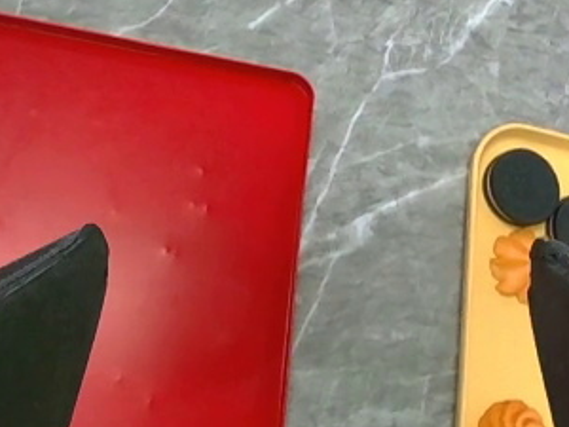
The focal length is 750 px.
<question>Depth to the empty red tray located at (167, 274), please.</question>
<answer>376 mm</answer>
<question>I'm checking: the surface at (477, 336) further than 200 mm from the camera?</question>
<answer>yes</answer>
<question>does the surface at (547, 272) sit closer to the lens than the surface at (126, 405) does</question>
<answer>yes</answer>
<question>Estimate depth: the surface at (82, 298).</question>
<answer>141 mm</answer>
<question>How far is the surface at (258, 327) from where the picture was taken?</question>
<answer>379 mm</answer>
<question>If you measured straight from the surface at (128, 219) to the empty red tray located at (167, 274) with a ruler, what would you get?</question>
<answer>34 mm</answer>
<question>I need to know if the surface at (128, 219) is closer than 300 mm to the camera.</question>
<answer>no</answer>
